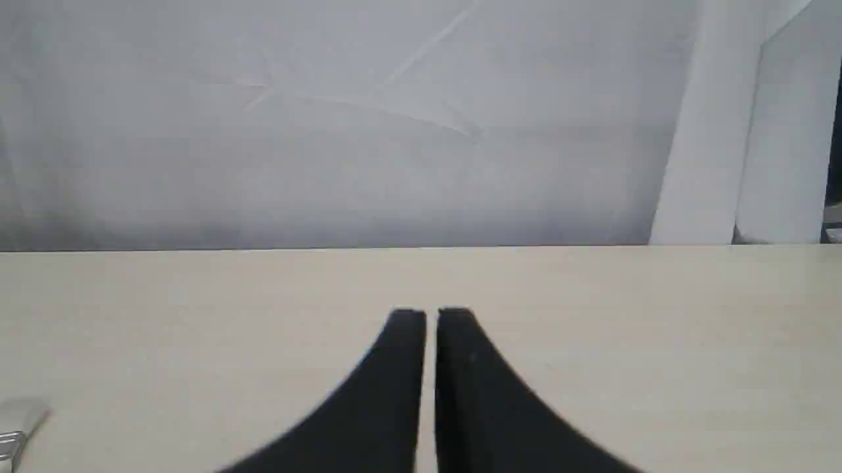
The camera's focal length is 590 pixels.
Give the end-effector-frame move to the brush at (16, 427), all three parts. (Unit: cm)
28.7 cm left, 21.5 cm down and 22.4 cm forward
